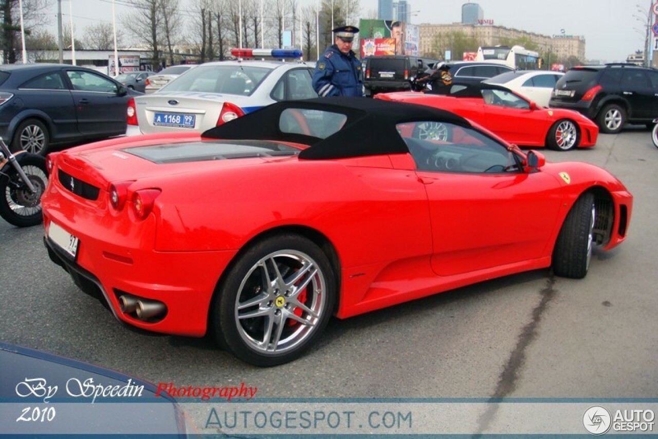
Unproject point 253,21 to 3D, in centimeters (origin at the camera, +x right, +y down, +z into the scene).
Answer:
(-641, -1681, 5616)

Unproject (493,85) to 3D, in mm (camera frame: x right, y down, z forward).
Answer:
(3075, -2495, 12305)

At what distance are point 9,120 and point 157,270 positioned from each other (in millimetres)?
7701

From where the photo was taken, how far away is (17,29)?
140ft

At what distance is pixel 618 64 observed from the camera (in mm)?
16625

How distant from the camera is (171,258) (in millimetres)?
2941

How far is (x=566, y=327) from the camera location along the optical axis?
405 centimetres

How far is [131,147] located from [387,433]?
90.5 inches

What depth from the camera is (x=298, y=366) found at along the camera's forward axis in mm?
3398

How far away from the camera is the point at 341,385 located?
10.5 ft

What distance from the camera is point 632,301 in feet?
14.9

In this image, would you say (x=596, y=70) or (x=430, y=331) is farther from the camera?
(x=596, y=70)

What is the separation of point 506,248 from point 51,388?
3251 mm

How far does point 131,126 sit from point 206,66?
1.35 m

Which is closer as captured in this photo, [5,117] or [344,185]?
[344,185]

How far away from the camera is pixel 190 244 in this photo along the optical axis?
296cm

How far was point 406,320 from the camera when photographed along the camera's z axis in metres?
4.05

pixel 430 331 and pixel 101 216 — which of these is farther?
pixel 430 331

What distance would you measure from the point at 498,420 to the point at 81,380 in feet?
6.16

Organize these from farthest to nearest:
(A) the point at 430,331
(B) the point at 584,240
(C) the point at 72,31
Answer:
(C) the point at 72,31
(B) the point at 584,240
(A) the point at 430,331

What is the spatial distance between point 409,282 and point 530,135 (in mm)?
9709

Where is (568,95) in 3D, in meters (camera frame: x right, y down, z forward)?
(5.82, -3.01, 16.03)

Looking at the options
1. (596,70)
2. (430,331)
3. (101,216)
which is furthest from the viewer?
(596,70)
